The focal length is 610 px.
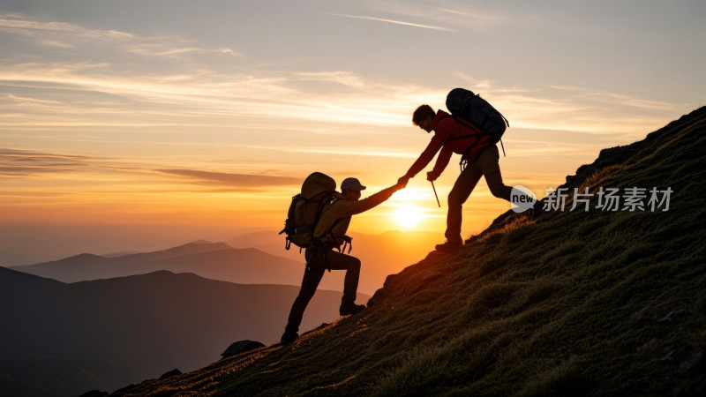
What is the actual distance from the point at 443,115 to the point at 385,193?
2.57 m

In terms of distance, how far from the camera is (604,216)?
1366cm

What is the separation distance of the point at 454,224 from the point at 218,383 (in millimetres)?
7885

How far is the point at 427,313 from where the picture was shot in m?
12.7

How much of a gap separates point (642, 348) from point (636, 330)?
0.49 meters

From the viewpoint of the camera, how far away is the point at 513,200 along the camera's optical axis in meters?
14.6

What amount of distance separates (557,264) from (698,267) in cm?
371

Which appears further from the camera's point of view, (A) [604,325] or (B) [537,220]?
(B) [537,220]

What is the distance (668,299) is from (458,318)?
4.07m

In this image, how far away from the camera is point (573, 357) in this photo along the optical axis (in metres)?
7.08

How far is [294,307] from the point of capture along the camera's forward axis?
17.6 meters

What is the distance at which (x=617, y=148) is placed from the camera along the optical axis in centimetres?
2347

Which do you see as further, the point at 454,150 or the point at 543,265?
the point at 454,150

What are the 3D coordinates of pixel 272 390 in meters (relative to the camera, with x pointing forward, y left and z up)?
(12.62, 1.68, -3.99)

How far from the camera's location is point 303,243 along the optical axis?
50.4ft

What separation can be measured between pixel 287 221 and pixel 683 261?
9557mm

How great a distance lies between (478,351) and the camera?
846cm

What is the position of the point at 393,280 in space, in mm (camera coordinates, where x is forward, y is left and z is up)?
(17469, -1156, -2351)

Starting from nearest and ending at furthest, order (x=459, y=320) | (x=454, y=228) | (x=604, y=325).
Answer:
1. (x=604, y=325)
2. (x=459, y=320)
3. (x=454, y=228)

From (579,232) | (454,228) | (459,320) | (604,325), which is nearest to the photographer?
(604,325)

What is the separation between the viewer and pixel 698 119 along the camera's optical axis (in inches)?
922

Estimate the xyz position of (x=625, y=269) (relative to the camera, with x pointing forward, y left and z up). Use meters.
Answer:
(9.29, -4.17, -1.09)

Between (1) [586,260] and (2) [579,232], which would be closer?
(1) [586,260]
